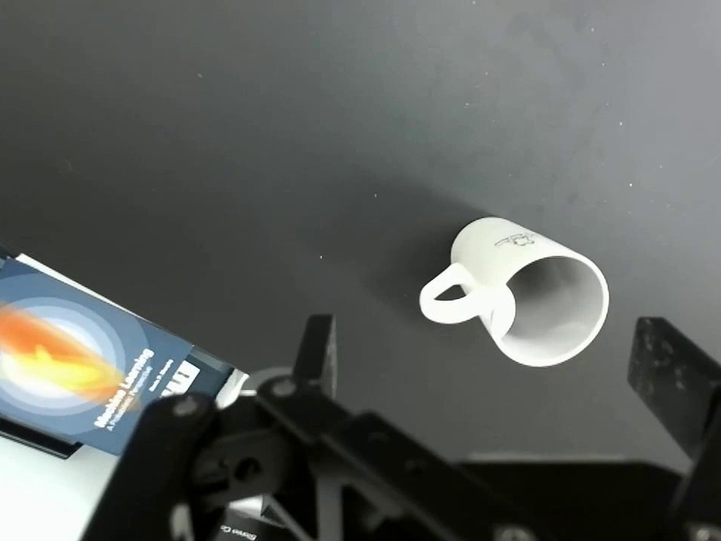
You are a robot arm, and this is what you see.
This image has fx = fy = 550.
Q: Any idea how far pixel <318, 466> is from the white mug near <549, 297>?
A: Roughly 15.0in.
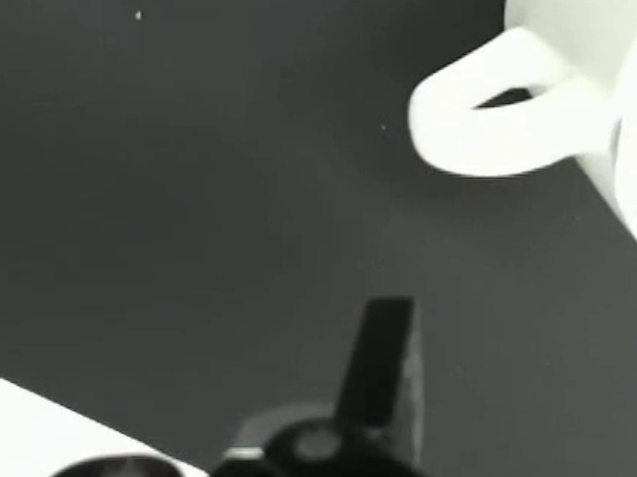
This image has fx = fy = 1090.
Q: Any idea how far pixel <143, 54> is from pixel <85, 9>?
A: Roughly 0.8in.
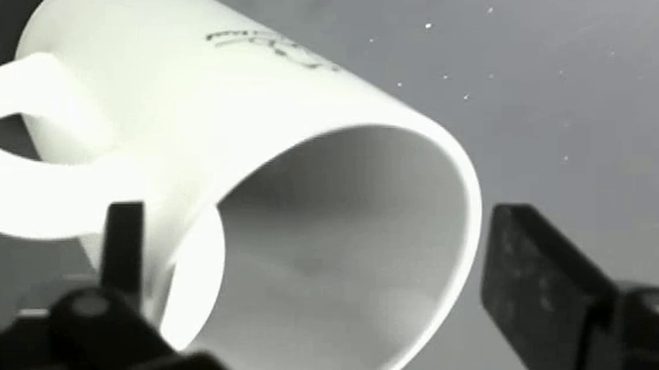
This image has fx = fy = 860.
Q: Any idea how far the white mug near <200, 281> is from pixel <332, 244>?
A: Roughly 3.1in.
